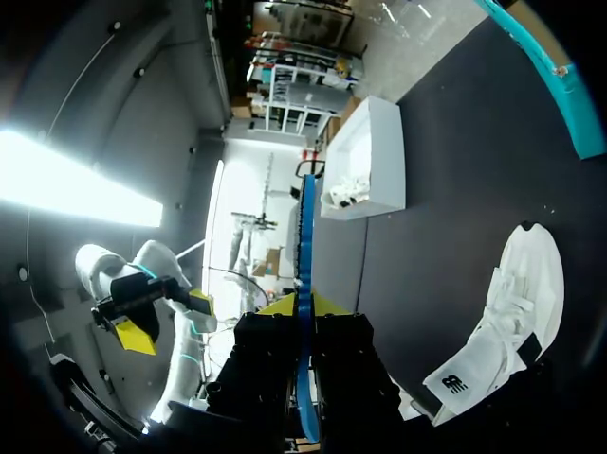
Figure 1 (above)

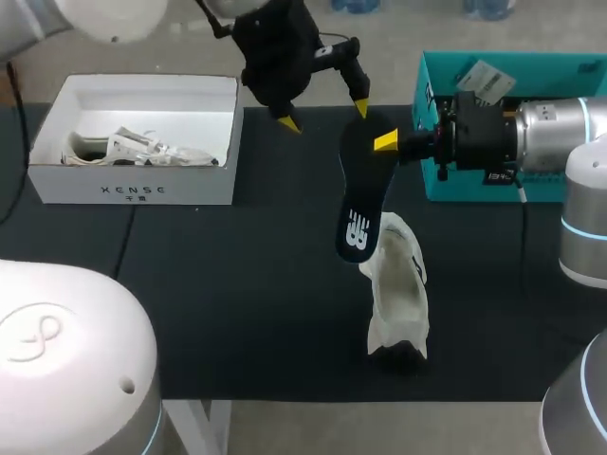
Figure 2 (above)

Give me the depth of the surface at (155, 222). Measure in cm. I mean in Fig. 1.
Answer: 193
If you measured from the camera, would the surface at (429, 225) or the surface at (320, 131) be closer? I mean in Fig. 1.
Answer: surface at (429, 225)
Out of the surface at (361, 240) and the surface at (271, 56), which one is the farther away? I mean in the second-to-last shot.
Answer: surface at (271, 56)
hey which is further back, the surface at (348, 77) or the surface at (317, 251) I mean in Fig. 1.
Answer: surface at (348, 77)
